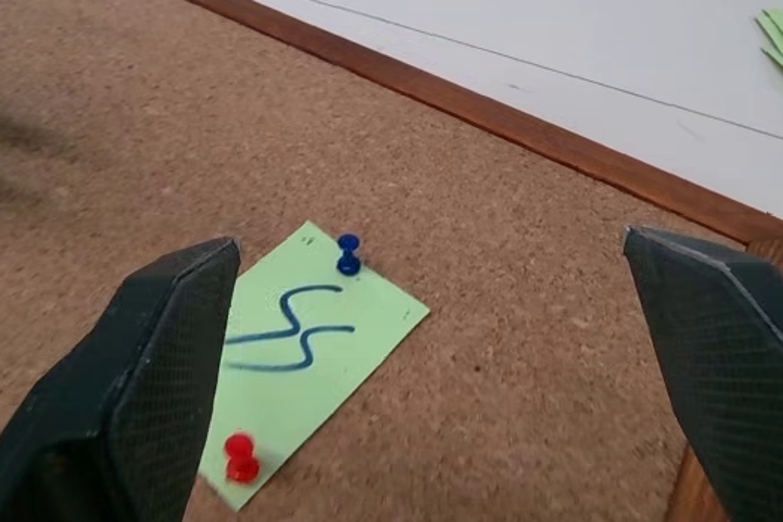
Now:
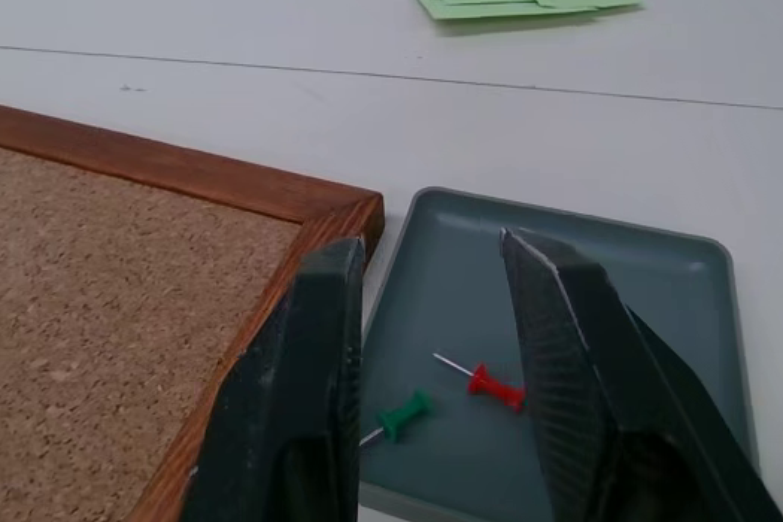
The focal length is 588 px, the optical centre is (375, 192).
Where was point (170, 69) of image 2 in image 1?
[554, 72]
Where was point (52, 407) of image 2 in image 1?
[584, 347]
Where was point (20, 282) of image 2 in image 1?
[514, 237]
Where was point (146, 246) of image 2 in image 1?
[611, 231]
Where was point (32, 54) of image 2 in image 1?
[424, 31]
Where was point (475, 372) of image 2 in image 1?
out of view
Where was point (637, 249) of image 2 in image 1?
out of view
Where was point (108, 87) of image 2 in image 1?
[503, 76]
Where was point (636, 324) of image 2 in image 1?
on the gripper
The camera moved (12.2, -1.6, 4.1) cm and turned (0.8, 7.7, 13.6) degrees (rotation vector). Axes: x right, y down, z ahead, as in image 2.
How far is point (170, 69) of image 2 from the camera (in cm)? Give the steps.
Match in image 1: (554, 72)
Lens distortion: small
With the camera's turn undone = (554, 72) rotated by (-0.8, -7.7, -13.6) degrees = (440, 55)
Parallax in x = 440 - 170 = 270 px
Pixels from centre = 440 - 375 = 65 px
Depth = (focal length * move right - pixels from centre * move ahead) / parallax = (588 * 12.2 - 65 * 4.1) / 270 = (7173.6 - 266.5) / 270 = 6907.1 / 270 = 25.6 cm
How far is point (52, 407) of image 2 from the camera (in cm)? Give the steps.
Match in image 1: (584, 347)
Lens distortion: small
With the camera's turn undone = (584, 347) rotated by (-0.8, -7.7, -13.6) degrees = (530, 307)
Parallax in x = 530 - 52 = 478 px
Pixels from centre = 530 - 375 = 155 px
Depth = (focal length * move right - pixels from centre * move ahead) / parallax = (588 * 12.2 - 155 * 4.1) / 478 = (7173.6 - 635.5) / 478 = 6538.1 / 478 = 13.7 cm
